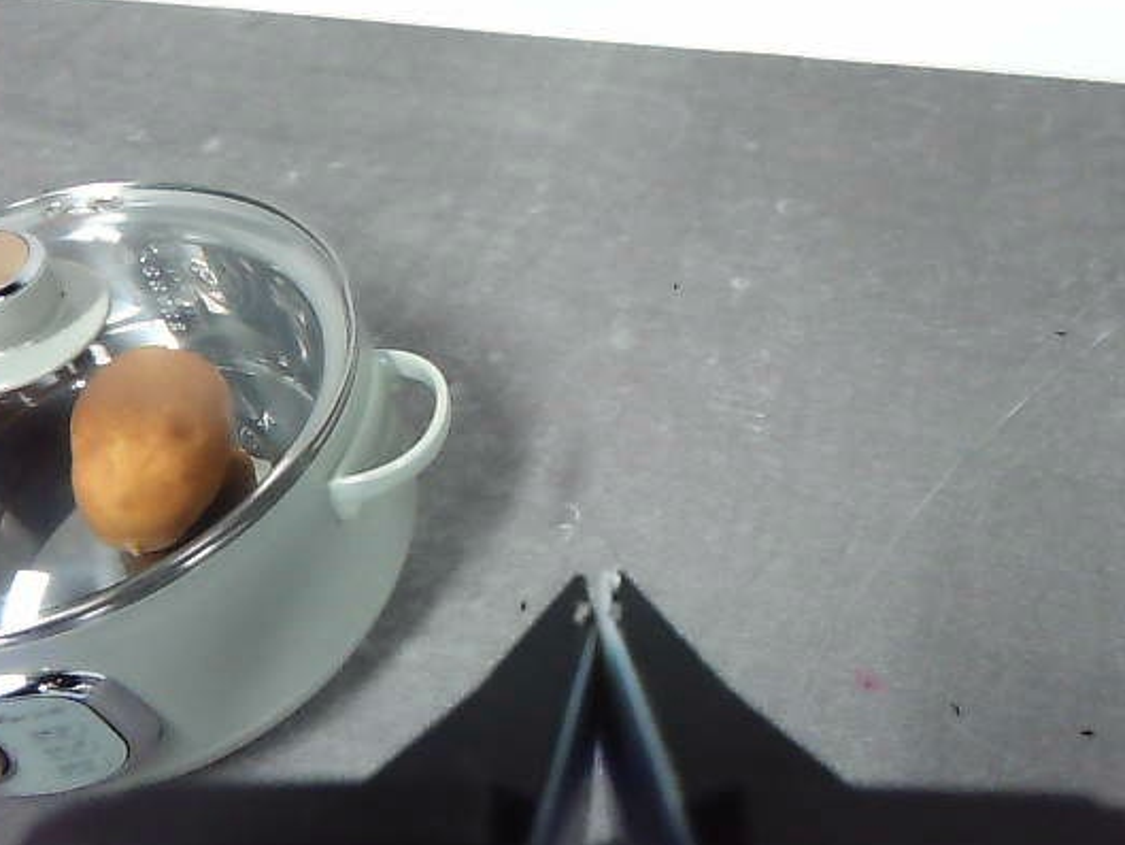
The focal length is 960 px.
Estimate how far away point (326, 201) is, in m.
0.66
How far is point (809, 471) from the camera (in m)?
0.50
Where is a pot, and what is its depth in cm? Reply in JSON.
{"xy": [69, 663], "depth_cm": 30.9}
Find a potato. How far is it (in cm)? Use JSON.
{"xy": [154, 411], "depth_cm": 39.3}
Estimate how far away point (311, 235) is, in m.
0.41
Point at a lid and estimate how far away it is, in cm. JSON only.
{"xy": [32, 290], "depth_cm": 32.9}
